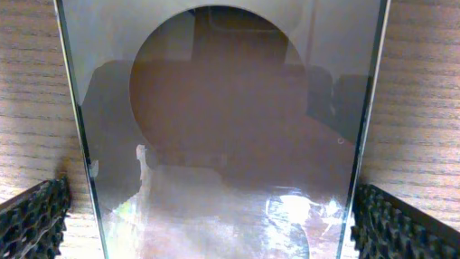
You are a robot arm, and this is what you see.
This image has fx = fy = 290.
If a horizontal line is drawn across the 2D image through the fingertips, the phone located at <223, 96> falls above it.
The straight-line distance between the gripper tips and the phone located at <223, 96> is 1.4 in.
